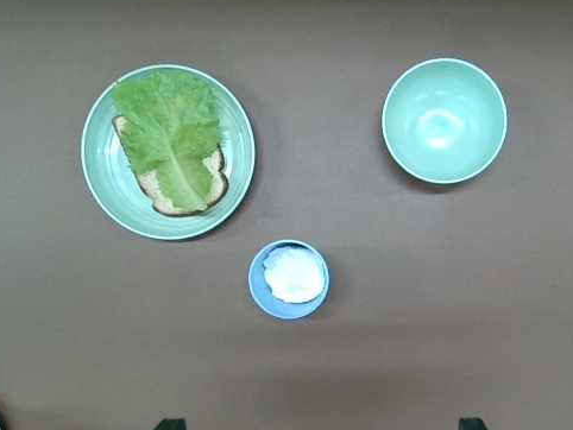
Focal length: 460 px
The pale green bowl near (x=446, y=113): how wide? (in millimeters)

136 millimeters wide.

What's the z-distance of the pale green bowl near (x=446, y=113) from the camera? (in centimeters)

About 53.4 centimeters from the camera.

